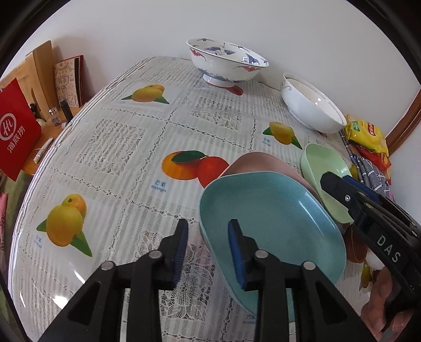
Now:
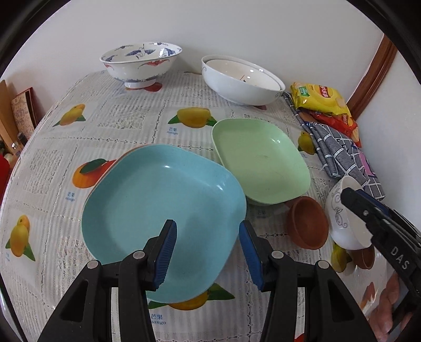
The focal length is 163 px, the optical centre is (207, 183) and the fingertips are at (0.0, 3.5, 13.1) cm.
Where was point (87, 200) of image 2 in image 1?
[201, 196]
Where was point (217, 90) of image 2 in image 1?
[296, 111]
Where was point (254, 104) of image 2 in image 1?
[320, 131]
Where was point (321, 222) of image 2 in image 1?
[363, 245]
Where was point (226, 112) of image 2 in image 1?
[304, 135]
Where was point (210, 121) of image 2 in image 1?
[294, 141]
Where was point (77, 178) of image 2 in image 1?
[169, 166]
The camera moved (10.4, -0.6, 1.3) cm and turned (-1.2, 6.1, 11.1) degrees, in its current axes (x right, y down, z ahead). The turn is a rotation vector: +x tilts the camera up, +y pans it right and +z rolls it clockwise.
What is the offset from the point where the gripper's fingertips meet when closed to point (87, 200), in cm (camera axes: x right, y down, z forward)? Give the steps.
Same point in image 1: (201, 196)
Lens distortion: too large to triangulate
Depth by eye ≈ 12.4 cm
Right of the camera ≈ -11.6 cm
Down from the camera ≈ 1.6 cm
Offset = (right, down, depth) - fingertips = (-11.6, 1.6, 12.4) - (0.0, 3.5, 13.1) = (-11.6, -1.9, -0.7) cm
Is that point where the fingertips would close? no
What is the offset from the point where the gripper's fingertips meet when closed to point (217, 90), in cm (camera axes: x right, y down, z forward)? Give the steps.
Same point in image 1: (296, 111)
Lens distortion: too large to triangulate
Depth by eye ≈ 28.1 cm
Right of the camera ≈ 1.9 cm
Down from the camera ≈ -18.2 cm
Offset = (right, down, depth) - fingertips = (1.9, -18.2, 28.1) - (0.0, 3.5, 13.1) = (1.9, -21.7, 15.0) cm
Is that point where the fingertips would close? no
